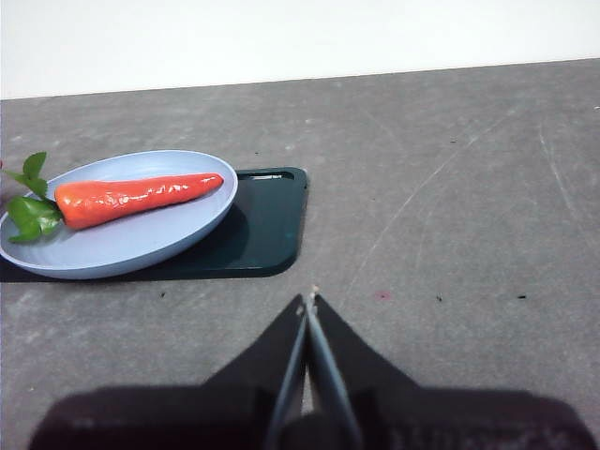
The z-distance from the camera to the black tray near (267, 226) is 0.371 m.
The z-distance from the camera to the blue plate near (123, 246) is 0.357 m.
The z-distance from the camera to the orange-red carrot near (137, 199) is 0.378 m.
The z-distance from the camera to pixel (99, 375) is 0.261 m.
